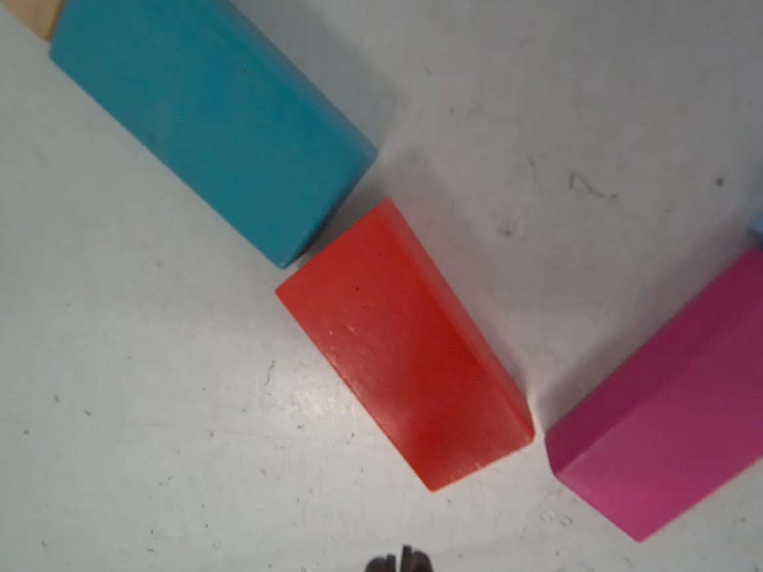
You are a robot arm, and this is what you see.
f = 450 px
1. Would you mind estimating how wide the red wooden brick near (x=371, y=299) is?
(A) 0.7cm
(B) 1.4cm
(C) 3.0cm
C
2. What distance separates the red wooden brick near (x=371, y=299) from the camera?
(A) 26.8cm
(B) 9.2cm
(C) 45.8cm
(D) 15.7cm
B
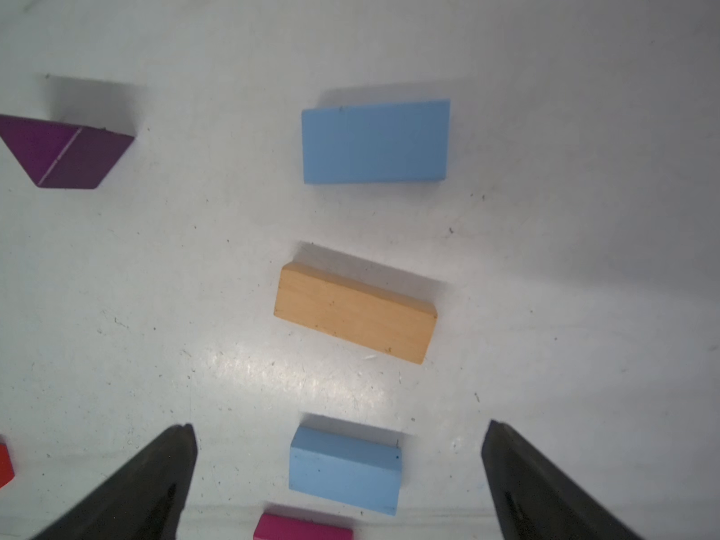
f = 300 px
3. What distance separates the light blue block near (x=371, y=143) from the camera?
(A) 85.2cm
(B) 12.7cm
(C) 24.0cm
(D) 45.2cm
B
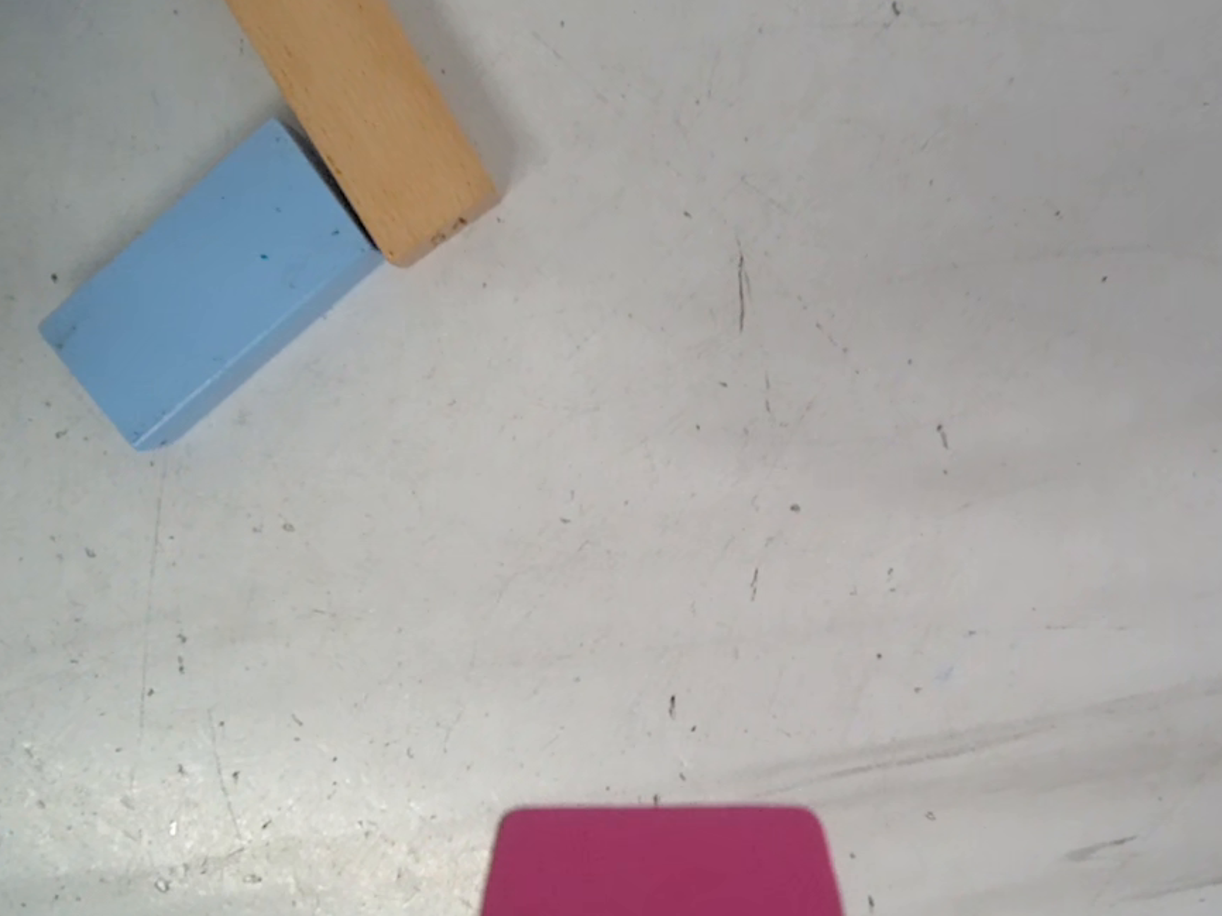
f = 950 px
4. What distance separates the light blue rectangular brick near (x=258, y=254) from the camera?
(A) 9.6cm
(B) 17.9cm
B
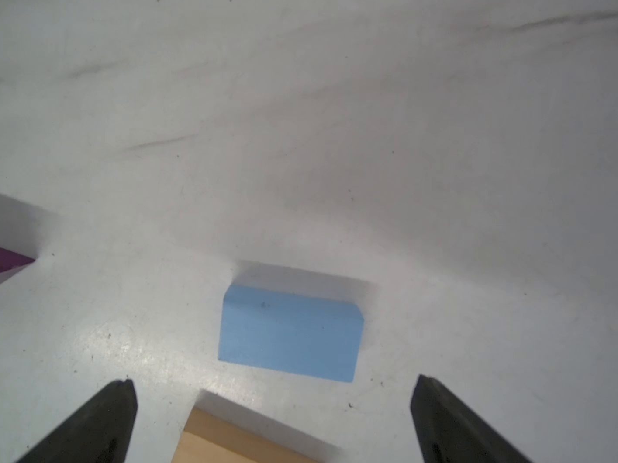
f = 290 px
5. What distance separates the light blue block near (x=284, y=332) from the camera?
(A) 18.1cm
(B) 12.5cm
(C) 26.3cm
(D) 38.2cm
B
